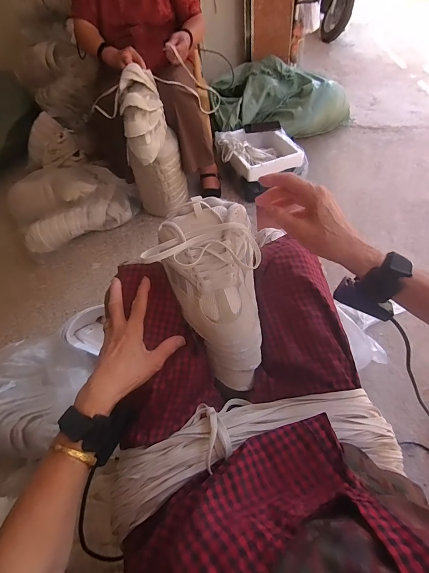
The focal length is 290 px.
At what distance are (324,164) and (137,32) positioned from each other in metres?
0.94

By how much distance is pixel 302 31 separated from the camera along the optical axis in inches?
63.22

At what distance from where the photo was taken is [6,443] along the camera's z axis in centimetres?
65.3

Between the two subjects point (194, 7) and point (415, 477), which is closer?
point (415, 477)

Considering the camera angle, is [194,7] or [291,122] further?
[291,122]

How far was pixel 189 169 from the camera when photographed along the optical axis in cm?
117.8

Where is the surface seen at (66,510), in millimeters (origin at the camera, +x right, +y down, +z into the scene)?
(-147, 223, 292)

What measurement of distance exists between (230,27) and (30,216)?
55.55 inches

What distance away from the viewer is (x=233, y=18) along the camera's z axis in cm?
152.0

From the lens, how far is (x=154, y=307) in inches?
16.98

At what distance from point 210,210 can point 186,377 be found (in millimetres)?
228

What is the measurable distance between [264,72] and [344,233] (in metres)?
1.49

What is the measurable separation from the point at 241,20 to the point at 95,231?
4.362ft

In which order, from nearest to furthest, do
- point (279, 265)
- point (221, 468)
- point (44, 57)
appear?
1. point (221, 468)
2. point (279, 265)
3. point (44, 57)

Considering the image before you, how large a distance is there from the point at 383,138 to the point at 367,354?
1389 millimetres

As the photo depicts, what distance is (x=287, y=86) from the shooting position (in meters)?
1.41

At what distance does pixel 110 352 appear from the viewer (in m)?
0.37

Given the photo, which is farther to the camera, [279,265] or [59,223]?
[59,223]

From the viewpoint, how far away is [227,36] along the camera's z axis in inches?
62.56

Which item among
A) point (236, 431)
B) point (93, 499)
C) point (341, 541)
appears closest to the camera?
point (341, 541)

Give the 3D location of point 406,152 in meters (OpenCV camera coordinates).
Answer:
(0.983, -0.687, 1.503)

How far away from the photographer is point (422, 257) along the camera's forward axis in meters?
1.09

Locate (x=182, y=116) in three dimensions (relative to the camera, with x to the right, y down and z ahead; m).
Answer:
(-0.113, -0.601, 1.038)
